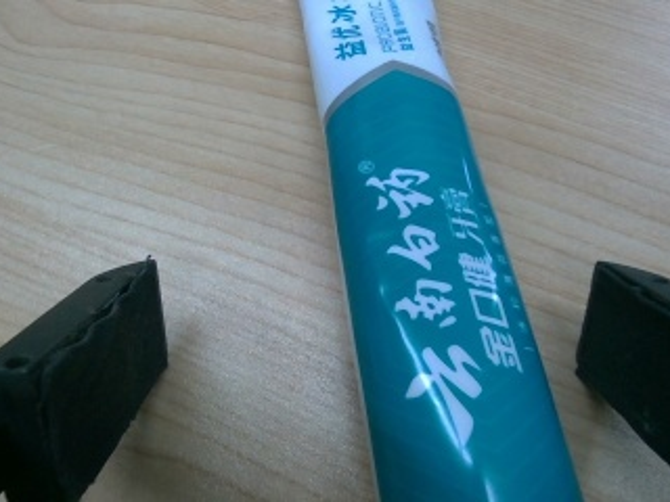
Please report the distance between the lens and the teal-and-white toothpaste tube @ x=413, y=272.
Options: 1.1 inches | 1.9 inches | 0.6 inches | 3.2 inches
3.2 inches
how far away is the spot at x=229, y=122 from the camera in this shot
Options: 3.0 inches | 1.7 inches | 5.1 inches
5.1 inches
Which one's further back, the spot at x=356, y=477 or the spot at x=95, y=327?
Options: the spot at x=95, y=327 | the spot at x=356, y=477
the spot at x=356, y=477
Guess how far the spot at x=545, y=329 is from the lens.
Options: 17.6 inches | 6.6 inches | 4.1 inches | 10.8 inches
4.1 inches
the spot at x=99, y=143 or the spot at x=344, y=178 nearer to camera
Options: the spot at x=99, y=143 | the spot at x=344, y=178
the spot at x=344, y=178
